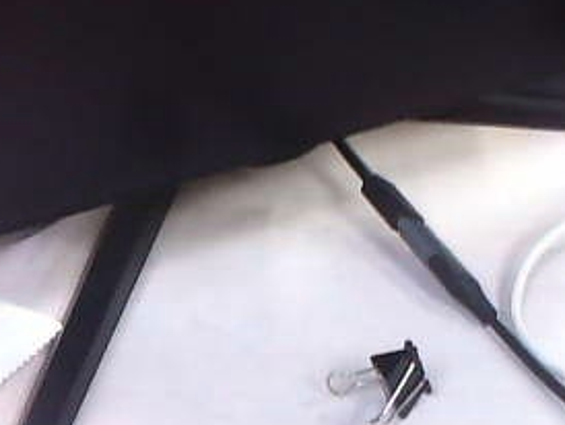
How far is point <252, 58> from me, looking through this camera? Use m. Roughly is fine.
~0.36 m

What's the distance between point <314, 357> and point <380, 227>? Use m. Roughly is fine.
~0.09 m

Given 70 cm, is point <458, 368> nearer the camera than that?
yep

